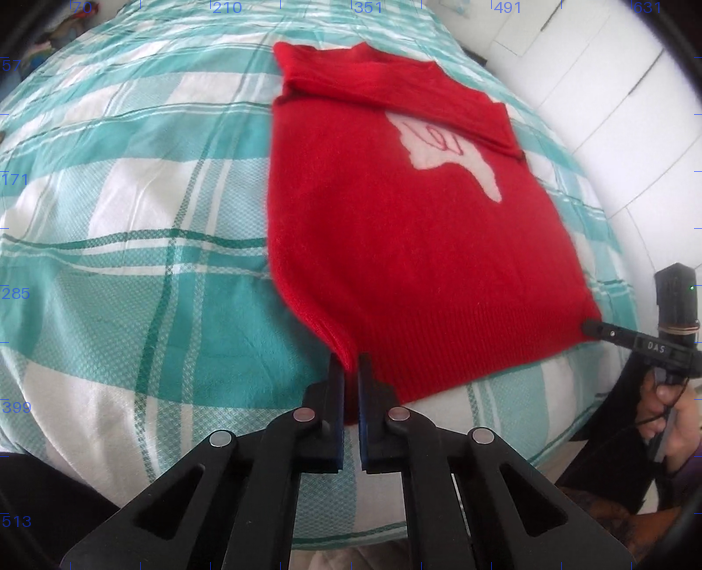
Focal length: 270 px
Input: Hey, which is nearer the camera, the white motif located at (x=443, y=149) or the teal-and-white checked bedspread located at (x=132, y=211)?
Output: The teal-and-white checked bedspread
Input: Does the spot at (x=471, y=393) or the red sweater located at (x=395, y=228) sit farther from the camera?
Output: The red sweater located at (x=395, y=228)
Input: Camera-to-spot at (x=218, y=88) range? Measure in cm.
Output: 20.8 cm
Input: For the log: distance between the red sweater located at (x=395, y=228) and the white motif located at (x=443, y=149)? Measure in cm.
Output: 14.0 cm
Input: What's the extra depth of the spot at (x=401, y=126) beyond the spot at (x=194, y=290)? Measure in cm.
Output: 11.4 cm
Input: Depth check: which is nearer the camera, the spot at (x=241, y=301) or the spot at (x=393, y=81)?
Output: The spot at (x=241, y=301)
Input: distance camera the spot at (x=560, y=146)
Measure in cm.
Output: 41.2 cm
